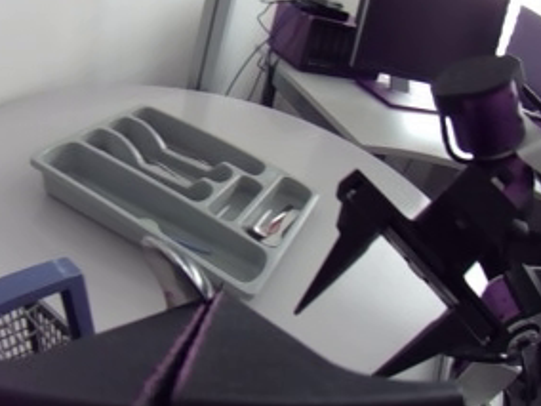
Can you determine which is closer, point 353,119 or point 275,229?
point 275,229

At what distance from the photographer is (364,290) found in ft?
1.928

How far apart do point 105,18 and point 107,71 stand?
0.500 feet

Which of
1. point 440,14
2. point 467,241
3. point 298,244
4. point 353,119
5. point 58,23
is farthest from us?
point 440,14

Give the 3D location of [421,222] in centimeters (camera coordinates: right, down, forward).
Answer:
(10.0, 1.3, 27.3)

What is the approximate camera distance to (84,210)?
542mm

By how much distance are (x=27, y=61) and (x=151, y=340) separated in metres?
0.912

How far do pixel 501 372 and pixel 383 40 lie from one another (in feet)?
3.610

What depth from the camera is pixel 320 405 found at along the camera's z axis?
40 mm

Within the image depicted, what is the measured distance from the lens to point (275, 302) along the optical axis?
526 millimetres

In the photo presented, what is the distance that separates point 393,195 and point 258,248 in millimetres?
411

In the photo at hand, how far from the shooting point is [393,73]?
4.377 ft

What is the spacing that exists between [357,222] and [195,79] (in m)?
0.871

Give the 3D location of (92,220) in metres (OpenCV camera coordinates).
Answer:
(-0.240, 0.024, 0.550)

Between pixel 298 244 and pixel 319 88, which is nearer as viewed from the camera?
pixel 298 244

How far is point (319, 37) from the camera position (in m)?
1.361

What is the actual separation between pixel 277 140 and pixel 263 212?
29.2cm

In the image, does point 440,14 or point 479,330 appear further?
point 440,14

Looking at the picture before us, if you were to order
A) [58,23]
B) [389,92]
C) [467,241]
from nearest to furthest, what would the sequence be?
1. [467,241]
2. [58,23]
3. [389,92]

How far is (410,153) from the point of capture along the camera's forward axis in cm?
110.6

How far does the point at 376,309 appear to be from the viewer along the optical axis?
56.1 cm

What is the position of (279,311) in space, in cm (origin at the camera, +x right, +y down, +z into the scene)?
(1.2, 13.2, 51.5)

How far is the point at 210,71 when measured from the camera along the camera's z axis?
3.431 ft
